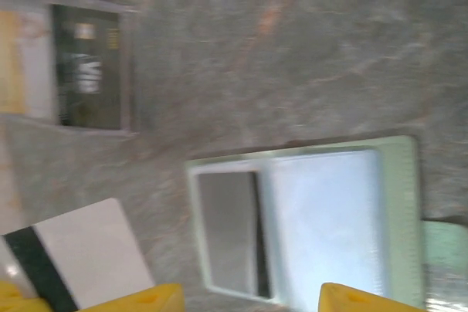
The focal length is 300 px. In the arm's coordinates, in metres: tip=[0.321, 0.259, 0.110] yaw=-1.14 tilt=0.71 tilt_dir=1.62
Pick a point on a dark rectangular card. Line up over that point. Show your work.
Dark rectangular card: at (89, 69)
Where the gripper would land: (353, 223)
Offset right in the picture: about -0.216 m
Offset up in the picture: about 0.094 m
Picture right, in the arm's axes = (cos(yaw), sin(yaw)) = (cos(-1.14), sin(-1.14)) = (0.418, -0.909)
Picture up, in the arm's axes = (-sin(yaw), cos(yaw)) = (0.909, 0.418)
Move = offset right * picture right + offset up * picture up = -0.216 * (0.418, -0.909) + 0.094 * (0.909, 0.418) = (-0.005, 0.236) m
Goal = tip + move = (0.321, 0.259) + (-0.005, 0.236) = (0.316, 0.495) m
Length of the move = sqrt((-0.005)^2 + 0.236^2) = 0.236 m
Already lined up (within 0.02 m)? 0.236 >= 0.02, so no
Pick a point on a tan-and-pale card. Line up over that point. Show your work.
Tan-and-pale card: at (23, 62)
Where the gripper would land: (353, 223)
Offset right in the picture: about -0.270 m
Offset up in the picture: about 0.102 m
Picture right, in the arm's axes = (cos(yaw), sin(yaw)) = (cos(-1.14), sin(-1.14)) = (0.418, -0.909)
Picture up, in the arm's axes = (-sin(yaw), cos(yaw)) = (0.909, 0.418)
Move = offset right * picture right + offset up * picture up = -0.270 * (0.418, -0.909) + 0.102 * (0.909, 0.418) = (-0.020, 0.288) m
Goal = tip + move = (0.321, 0.259) + (-0.020, 0.288) = (0.301, 0.547) m
Length of the move = sqrt((-0.020)^2 + 0.288^2) = 0.289 m
Already lined up (within 0.02 m)? 0.289 >= 0.02, so no
